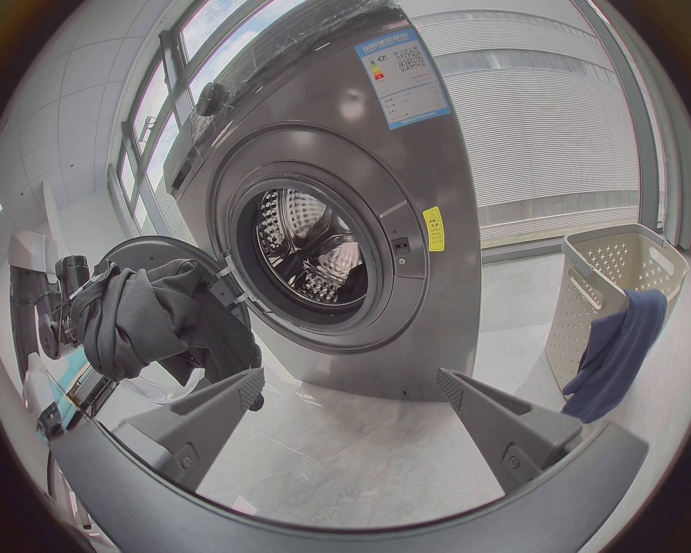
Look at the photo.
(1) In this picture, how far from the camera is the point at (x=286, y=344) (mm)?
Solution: ~492mm
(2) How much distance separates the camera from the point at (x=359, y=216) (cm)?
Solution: ~23.4cm
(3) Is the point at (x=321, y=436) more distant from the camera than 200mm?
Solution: yes
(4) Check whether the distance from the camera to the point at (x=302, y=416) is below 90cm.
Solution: yes
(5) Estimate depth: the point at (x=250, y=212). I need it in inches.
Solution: ~13.3in
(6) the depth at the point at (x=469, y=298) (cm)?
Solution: ~23.3cm
